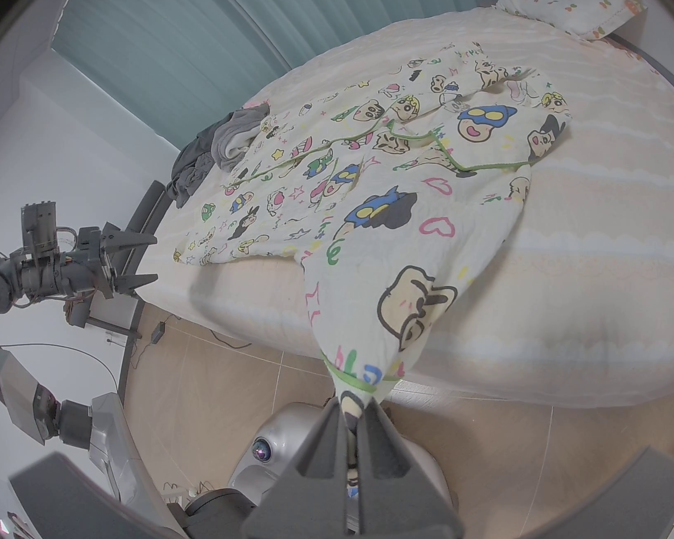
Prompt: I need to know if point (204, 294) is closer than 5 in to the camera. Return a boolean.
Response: False

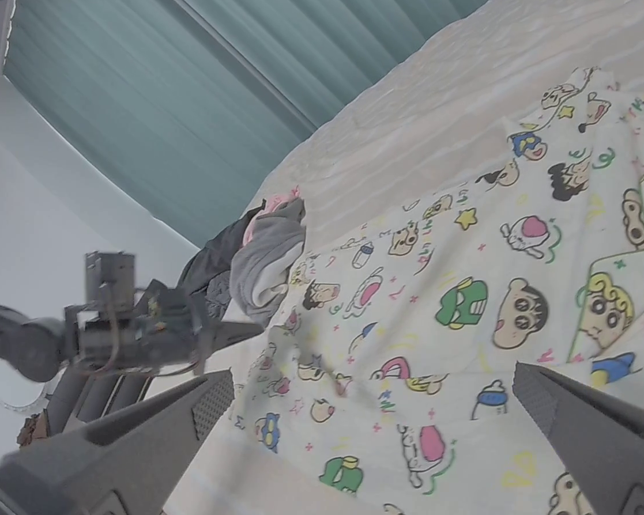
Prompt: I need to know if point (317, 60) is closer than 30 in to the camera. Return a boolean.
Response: False

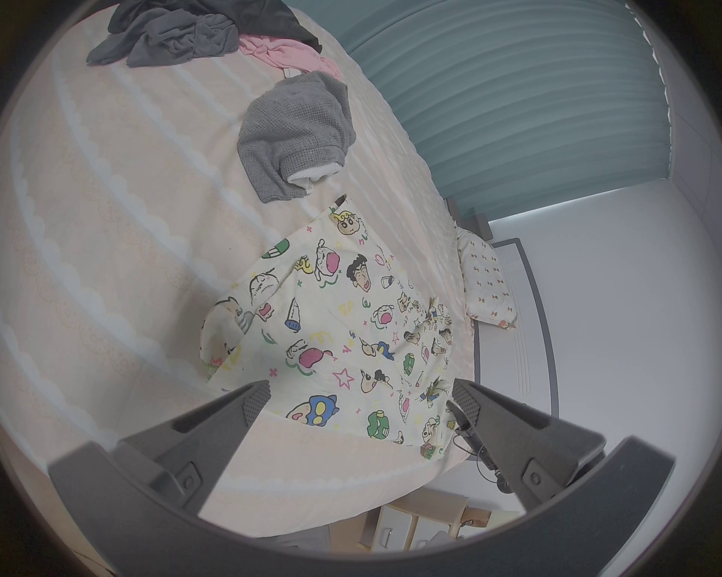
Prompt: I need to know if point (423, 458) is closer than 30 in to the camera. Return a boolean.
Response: True

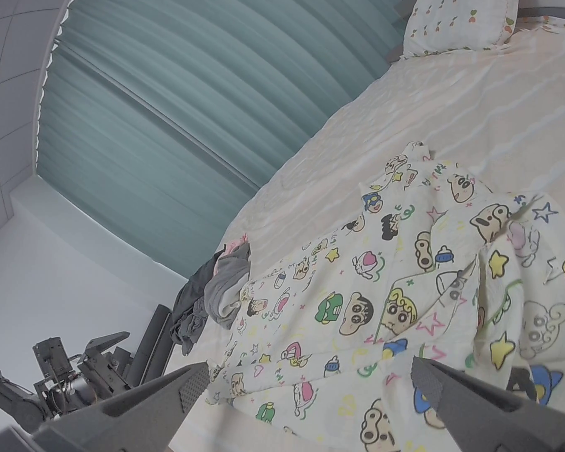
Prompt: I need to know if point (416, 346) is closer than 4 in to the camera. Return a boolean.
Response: False

